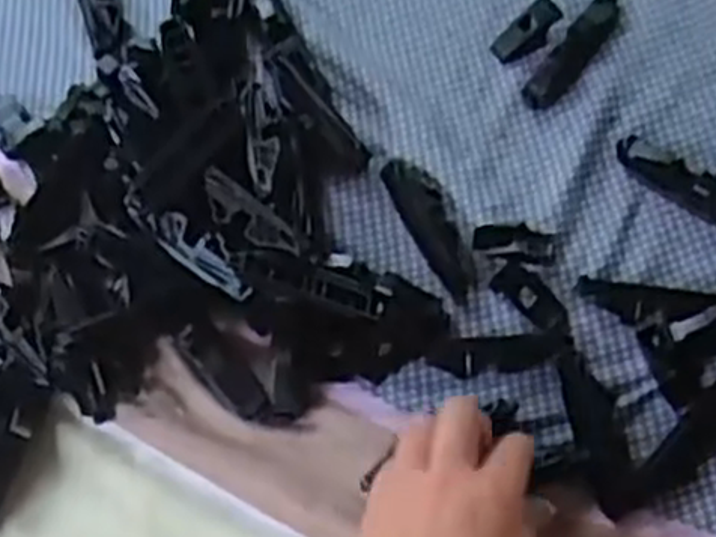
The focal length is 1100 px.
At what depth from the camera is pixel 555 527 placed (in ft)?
1.665

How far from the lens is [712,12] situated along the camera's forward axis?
61.4 cm

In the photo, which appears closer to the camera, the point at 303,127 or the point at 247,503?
the point at 247,503

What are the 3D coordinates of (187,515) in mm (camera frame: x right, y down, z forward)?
(-81, 118, 521)

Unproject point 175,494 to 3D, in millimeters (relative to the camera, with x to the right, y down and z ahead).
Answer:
(-88, 109, 527)

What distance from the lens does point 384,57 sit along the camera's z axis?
619 mm

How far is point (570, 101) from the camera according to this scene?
1.957 ft

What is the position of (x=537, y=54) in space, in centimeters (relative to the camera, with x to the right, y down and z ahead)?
(9.9, -11.7, 60.7)

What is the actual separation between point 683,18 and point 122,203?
12.68 inches

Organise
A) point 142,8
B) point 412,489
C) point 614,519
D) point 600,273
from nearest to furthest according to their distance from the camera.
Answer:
point 412,489, point 614,519, point 600,273, point 142,8

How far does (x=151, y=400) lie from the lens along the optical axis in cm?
54.5

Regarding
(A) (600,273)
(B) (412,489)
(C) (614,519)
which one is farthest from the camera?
(A) (600,273)

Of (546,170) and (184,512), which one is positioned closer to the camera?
(184,512)

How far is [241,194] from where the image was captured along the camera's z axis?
1.830ft

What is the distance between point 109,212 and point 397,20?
0.647ft

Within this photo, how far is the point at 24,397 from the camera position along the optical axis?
1.764 ft

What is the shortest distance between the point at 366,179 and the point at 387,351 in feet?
0.332

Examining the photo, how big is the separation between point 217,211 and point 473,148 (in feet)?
0.465

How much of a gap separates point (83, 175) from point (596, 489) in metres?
0.302

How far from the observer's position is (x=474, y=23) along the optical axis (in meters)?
0.623

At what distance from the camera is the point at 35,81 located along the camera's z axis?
0.630 meters

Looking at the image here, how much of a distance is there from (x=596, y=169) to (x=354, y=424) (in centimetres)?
18.6
